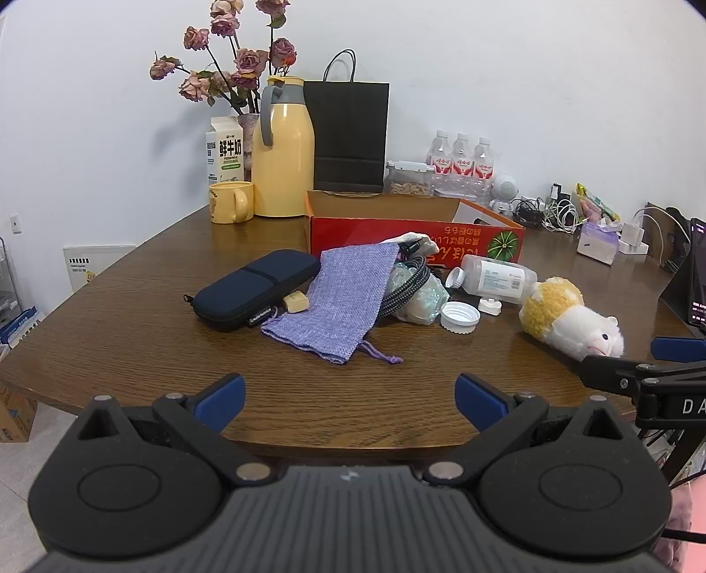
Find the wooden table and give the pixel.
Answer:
(133, 317)

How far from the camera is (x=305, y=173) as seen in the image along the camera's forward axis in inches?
26.56

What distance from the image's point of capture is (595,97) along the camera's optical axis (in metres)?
0.730

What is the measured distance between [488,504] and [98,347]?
332 millimetres

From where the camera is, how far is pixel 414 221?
16.36 inches

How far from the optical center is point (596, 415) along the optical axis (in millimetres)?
72

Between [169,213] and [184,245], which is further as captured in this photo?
[169,213]

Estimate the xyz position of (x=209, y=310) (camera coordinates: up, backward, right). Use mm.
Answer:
(-14, -284, -130)

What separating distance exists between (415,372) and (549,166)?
960mm

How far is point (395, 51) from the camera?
0.727 m

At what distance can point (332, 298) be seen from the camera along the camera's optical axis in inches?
13.03

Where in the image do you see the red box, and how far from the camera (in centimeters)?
(353,231), 41.1 centimeters

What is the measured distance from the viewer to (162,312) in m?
0.314

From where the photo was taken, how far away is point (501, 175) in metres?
0.840

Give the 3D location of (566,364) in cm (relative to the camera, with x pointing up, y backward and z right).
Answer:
(-6.9, -26.8, 21.2)

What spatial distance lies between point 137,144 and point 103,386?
966 mm

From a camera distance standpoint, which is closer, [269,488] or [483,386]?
[269,488]

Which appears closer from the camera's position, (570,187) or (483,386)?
(483,386)

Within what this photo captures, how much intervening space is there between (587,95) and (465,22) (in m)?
0.482
